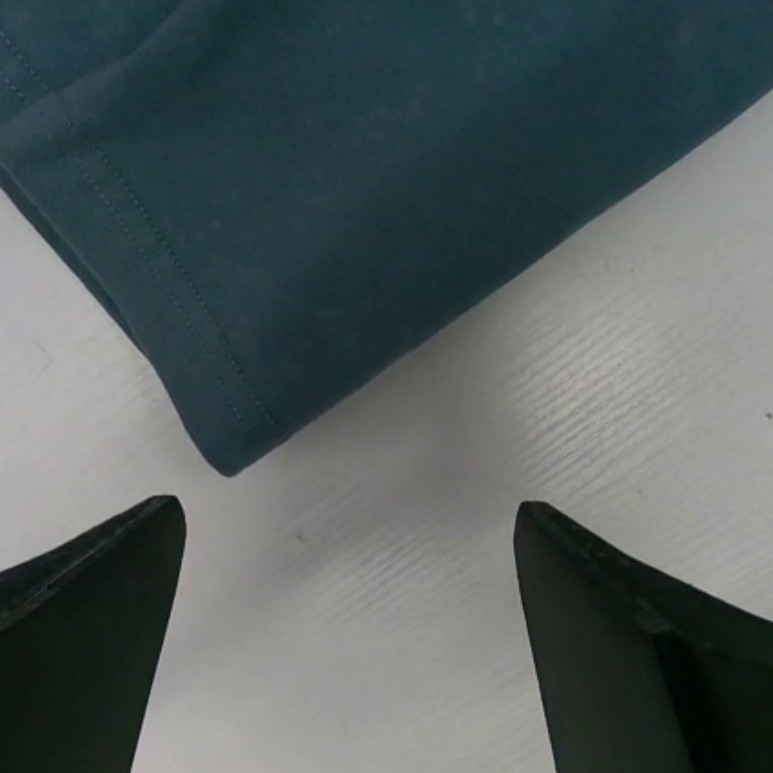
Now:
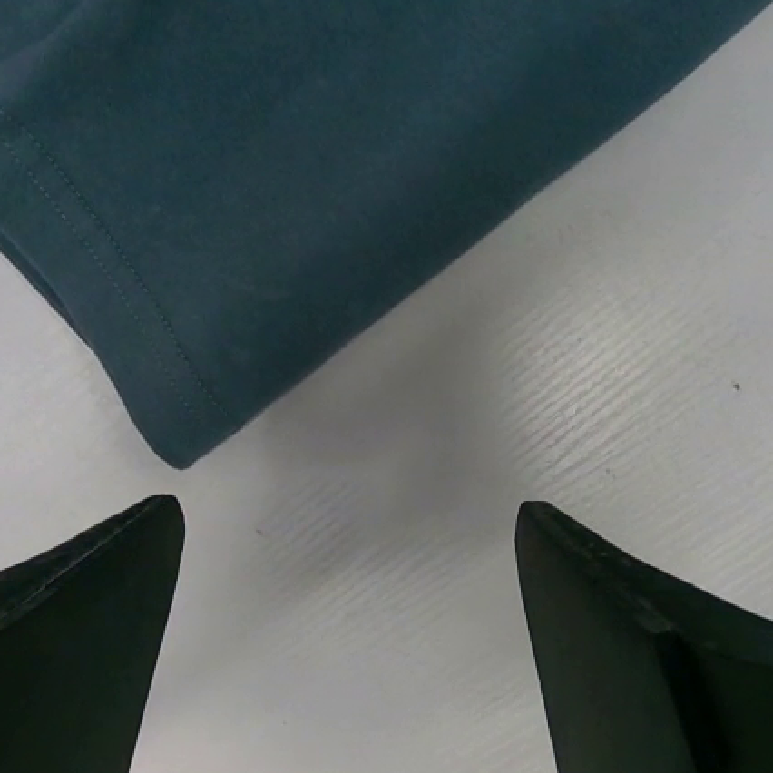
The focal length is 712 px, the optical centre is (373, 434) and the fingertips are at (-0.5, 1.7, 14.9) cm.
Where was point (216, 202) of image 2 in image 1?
[276, 221]
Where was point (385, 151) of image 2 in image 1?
[442, 179]
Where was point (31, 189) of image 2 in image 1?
[97, 203]
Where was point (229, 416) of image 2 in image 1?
[280, 428]
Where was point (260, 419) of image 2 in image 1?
[303, 429]
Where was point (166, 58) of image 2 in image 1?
[234, 83]
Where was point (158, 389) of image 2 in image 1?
[212, 399]
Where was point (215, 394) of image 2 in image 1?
[267, 407]
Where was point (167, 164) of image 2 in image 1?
[230, 183]
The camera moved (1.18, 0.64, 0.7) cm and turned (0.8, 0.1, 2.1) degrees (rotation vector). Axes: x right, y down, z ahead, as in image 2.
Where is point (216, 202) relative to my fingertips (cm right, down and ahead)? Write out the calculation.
In image 1: (276, 221)
Lens distortion: small
With the camera's turn undone = (276, 221) rotated by (-0.8, -0.1, -2.1) degrees = (268, 235)
Parallax in x = 268 - 216 = 52 px
Pixels from centre = 268 - 373 = -105 px
Depth = (focal length · move right - pixels from centre · move ahead) / parallax = (712 · 1.18 - (-105) · 0.7) / 52 = (840.16 - (-73.5)) / 52 = 913.66 / 52 = 17.6 cm
Right of the camera = (x - centre x) · depth / focal length = (216 - 373) · 17.6 / 712 = -3.9 cm
Down from the camera = (y - centre y) · depth / focal length = (202 - 434) · 17.6 / 712 = -5.7 cm
From the fingertips = (right, down, depth) - fingertips = (-3.9, -5.7, 17.6) - (-0.5, 1.7, 14.9) = (-3.4, -7.4, 2.7) cm
Between the fingers? no
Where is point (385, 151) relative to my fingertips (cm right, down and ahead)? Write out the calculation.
In image 1: (442, 179)
Lens distortion: small
With the camera's turn undone = (442, 179) rotated by (-0.8, -0.1, -2.1) degrees = (431, 188)
Parallax in x = 431 - 385 = 46 px
Pixels from centre = 431 - 373 = 58 px
Depth = (focal length · move right - pixels from centre · move ahead) / parallax = (712 · 1.18 - 58 · 0.7) / 46 = (840.16 - 40.6) / 46 = 799.56 / 46 = 17.4 cm
Right of the camera = (x - centre x) · depth / focal length = (385 - 373) · 17.4 / 712 = 0.3 cm
Down from the camera = (y - centre y) · depth / focal length = (151 - 434) · 17.4 / 712 = -6.9 cm
From the fingertips = (right, down, depth) - fingertips = (0.3, -6.9, 17.4) - (-0.5, 1.7, 14.9) = (0.8, -8.6, 2.5) cm
Between the fingers? no
